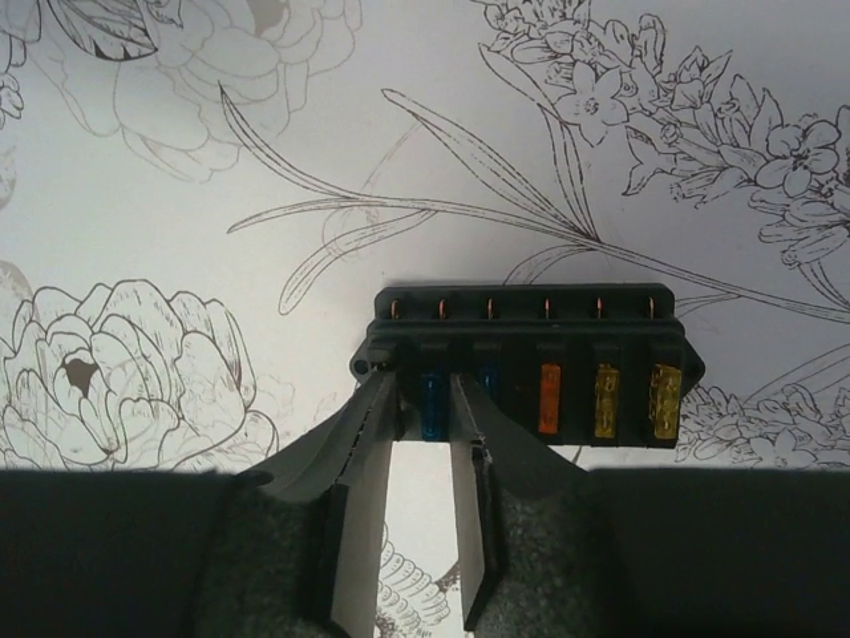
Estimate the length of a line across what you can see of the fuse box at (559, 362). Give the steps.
Physical size ≈ 10.6 cm
Endpoints: (354, 355), (703, 367)
Size in the image = √((703 − 354)² + (367 − 355)²) = 349 px
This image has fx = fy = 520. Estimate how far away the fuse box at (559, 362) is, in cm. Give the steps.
Distance from the camera = focal length × physical size ÷ size in the image = 520 × 10.6 ÷ 349 = 15.8 cm
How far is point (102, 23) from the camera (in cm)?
17.4
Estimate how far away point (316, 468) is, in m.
0.079
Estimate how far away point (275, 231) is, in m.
0.182
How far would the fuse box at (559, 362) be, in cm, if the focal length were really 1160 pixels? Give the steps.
Distance from the camera = focal length × physical size ÷ size in the image = 1160 × 10.6 ÷ 349 = 35.2 cm
